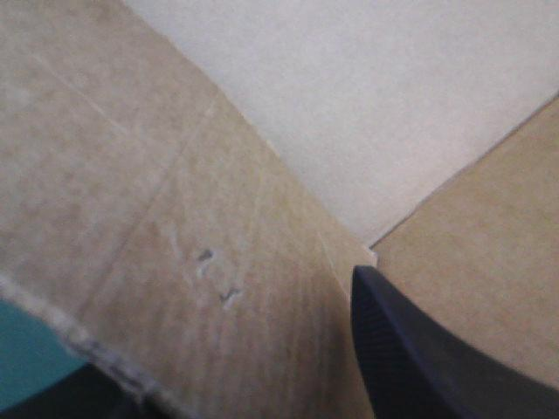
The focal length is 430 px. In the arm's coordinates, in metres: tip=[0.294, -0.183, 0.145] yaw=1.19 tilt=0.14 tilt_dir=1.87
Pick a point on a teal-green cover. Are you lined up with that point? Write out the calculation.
Teal-green cover: pixel (23, 363)
Going straight down, the gripper lands at: (281, 301)
Offset right in the image ≈ -0.107 m
Offset up in the image ≈ -0.061 m
Image right, in the arm's axes = (cos(yaw), sin(yaw)) = (cos(1.19), sin(1.19)) = (0.372, 0.928)
Image up, in the arm's axes = (-sin(yaw), cos(yaw)) = (-0.928, 0.372)
Move = offset right * image right + offset up * image up = -0.107 * (0.372, 0.928) + (-0.061) * (-0.928, 0.372) = (0.017, -0.122) m
Goal = tip + move = (0.294, -0.183) + (0.017, -0.122) = (0.311, -0.305) m
Distance to move = sqrt(0.017^2 + (-0.122)^2) = 0.123 m
Lined up (within 0.02 m)? 0.123 >= 0.02, so no
